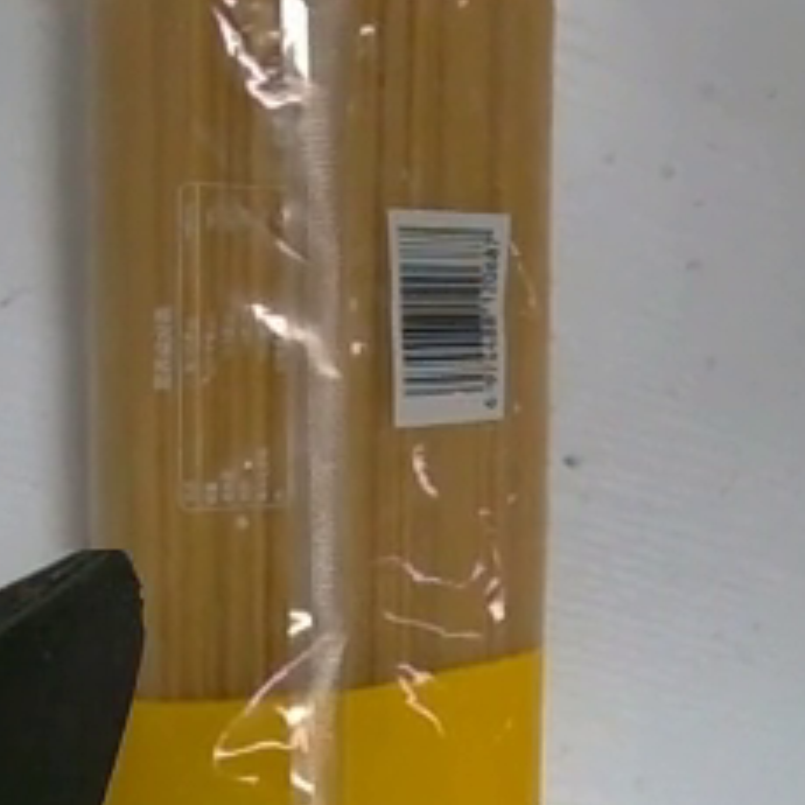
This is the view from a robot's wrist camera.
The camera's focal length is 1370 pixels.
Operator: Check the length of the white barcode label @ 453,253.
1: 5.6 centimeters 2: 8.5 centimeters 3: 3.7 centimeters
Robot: 3
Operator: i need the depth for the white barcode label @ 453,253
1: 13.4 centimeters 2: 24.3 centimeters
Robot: 2
